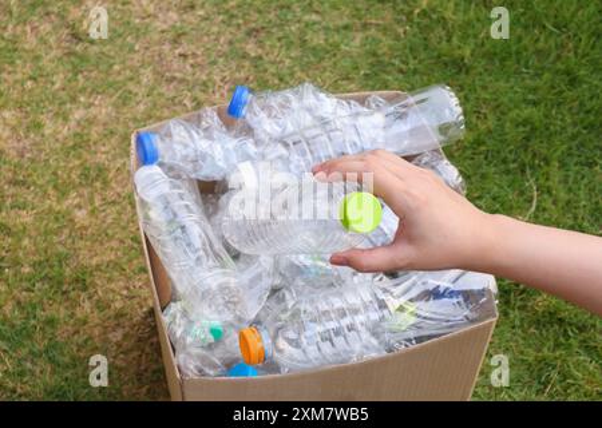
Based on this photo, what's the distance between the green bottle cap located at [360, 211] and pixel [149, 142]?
About 23 cm.
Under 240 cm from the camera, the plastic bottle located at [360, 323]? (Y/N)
Y.
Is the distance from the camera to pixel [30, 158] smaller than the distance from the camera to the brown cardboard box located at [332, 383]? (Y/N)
N.
